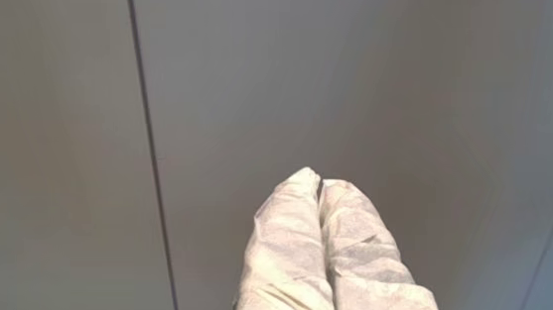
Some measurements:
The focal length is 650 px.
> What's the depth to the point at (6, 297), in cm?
76.6
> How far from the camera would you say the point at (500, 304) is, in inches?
34.7
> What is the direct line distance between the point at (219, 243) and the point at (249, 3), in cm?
29.2
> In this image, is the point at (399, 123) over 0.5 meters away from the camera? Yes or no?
Yes
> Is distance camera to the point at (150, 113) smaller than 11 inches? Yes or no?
No
